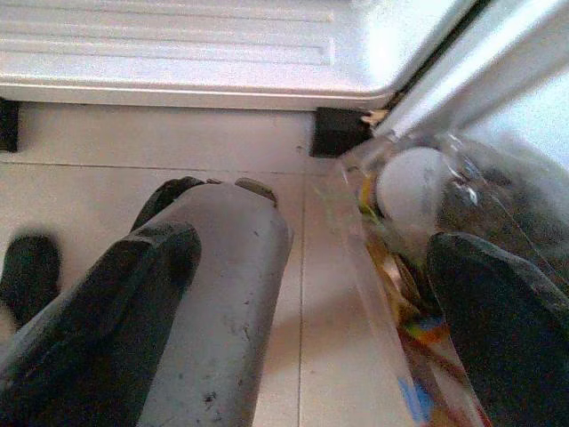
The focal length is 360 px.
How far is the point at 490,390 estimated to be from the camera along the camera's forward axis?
75 millimetres

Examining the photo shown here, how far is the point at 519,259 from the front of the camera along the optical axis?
0.249ft

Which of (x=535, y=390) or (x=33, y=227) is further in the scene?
(x=33, y=227)

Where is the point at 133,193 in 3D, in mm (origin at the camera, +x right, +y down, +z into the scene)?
(-231, -25, 550)

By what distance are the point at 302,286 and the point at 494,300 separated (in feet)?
1.638

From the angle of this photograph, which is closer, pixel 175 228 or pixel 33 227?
pixel 175 228

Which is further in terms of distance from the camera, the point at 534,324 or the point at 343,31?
the point at 343,31

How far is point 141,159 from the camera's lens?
549 mm

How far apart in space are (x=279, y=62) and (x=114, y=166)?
0.296 metres

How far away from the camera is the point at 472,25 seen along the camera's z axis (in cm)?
25.0

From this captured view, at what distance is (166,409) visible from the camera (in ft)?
0.280

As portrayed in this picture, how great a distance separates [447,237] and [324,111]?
440 millimetres

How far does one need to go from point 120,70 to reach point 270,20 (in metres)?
0.203

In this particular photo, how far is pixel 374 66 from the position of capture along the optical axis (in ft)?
1.475

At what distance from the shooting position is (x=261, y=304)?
0.123 m

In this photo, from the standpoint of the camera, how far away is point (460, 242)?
8.8 centimetres

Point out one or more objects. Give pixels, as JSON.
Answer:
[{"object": "clear door bin", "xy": [462, 204]}]

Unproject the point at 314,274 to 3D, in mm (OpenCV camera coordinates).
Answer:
(46, 101, 561)
